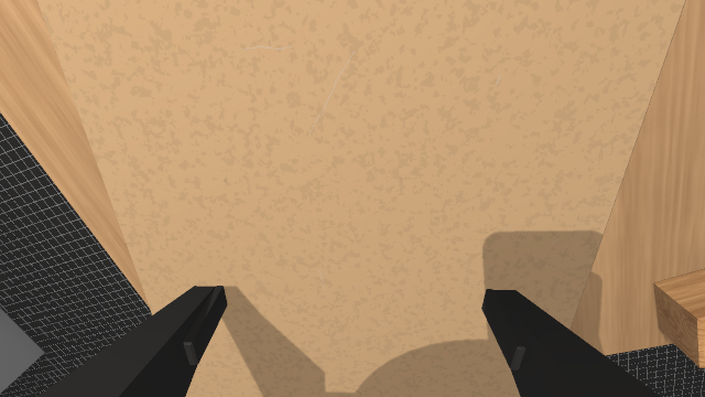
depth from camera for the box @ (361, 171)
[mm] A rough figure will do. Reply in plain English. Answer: About 83 mm from the camera.
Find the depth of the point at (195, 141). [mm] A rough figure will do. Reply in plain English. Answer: Looks like 81 mm.
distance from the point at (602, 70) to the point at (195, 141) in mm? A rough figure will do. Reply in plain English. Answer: Best guess: 96 mm.
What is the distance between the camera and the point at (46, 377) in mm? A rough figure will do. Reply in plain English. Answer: It's roughly 1475 mm from the lens.
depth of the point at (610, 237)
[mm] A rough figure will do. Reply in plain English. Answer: Its depth is about 188 mm.
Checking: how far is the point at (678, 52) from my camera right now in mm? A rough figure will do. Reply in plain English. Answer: The point at (678, 52) sits about 147 mm away.
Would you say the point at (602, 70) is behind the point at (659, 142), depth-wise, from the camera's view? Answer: no
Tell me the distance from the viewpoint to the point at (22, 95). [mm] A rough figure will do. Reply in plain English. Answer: Somewhere near 170 mm.
